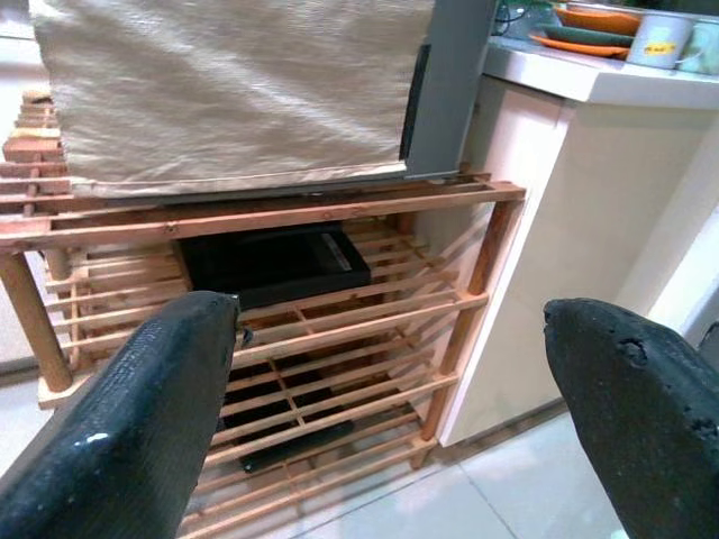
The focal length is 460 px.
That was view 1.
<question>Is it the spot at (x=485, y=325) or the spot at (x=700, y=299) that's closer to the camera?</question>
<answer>the spot at (x=485, y=325)</answer>
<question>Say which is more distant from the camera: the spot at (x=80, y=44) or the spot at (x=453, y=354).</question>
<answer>the spot at (x=453, y=354)</answer>
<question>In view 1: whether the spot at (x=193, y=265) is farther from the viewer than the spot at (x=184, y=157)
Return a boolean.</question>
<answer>true</answer>
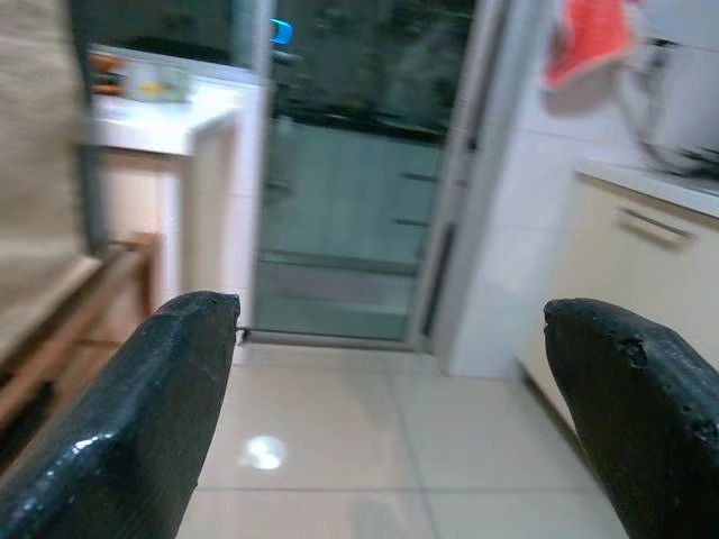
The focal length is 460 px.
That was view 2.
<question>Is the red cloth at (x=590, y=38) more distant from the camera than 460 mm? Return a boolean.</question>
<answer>true</answer>
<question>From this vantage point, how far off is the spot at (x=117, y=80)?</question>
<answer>891 mm</answer>
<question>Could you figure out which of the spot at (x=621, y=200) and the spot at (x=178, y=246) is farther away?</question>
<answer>the spot at (x=621, y=200)</answer>
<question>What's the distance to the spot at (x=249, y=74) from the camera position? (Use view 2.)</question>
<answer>1094 mm</answer>
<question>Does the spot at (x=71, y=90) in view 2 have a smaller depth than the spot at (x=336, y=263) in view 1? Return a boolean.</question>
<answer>true</answer>
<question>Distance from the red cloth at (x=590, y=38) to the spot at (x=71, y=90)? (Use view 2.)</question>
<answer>1052 mm</answer>
